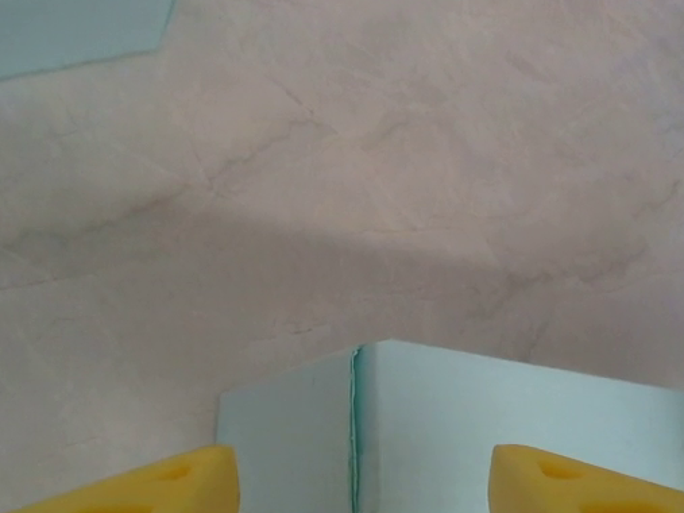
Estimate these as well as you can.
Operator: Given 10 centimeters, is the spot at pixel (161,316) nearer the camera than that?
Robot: No
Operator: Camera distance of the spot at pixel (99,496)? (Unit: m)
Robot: Approx. 0.072 meters
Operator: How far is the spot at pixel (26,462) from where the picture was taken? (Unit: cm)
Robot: Approx. 16.6 centimeters
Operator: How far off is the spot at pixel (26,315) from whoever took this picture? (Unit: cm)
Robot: Approx. 17.9 centimeters
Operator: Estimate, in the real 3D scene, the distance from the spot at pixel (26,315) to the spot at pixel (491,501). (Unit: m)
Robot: Approx. 0.160 meters
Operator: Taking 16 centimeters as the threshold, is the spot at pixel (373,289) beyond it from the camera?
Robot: Yes
